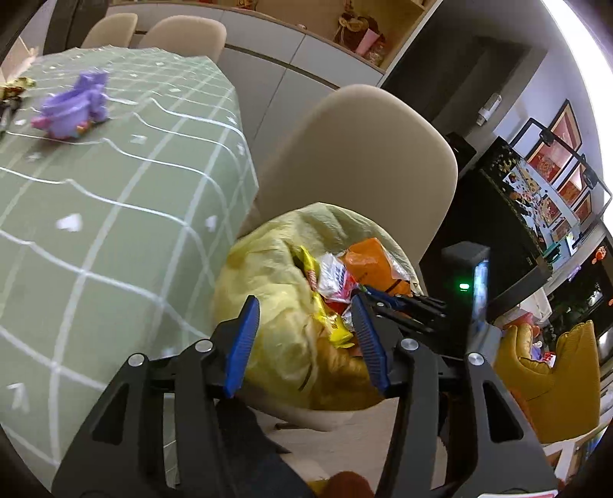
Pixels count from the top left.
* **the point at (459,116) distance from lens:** 1896 mm
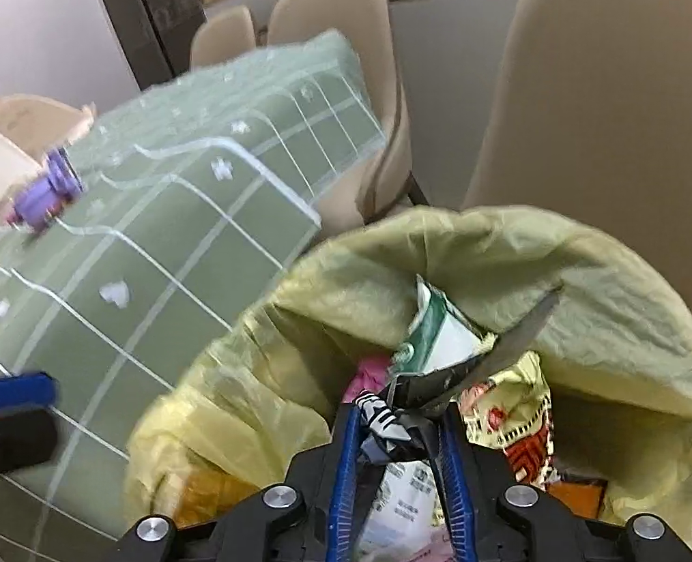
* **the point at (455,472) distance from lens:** 81 mm
